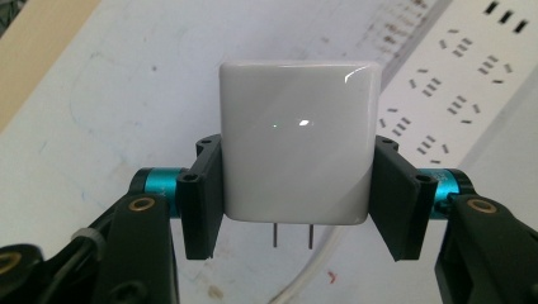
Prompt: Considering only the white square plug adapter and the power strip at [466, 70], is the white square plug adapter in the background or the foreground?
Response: the foreground

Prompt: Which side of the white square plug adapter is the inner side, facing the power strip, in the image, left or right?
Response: right

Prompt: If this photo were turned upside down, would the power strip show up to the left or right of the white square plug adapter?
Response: left

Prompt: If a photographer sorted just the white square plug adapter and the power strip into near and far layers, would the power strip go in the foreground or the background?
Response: the background

